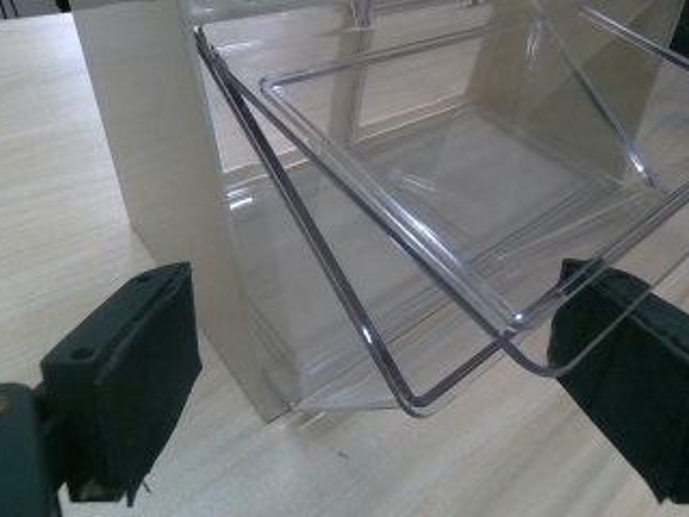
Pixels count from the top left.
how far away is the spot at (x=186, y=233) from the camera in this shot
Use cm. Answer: roughly 15.2 cm
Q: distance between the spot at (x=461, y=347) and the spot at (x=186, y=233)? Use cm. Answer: roughly 12.2 cm
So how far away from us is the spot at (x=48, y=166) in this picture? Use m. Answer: roughly 0.244 m
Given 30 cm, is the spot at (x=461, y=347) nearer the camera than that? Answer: yep
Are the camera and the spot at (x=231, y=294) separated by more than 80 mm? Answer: yep
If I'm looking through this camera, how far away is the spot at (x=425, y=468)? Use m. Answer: roughly 0.162 m
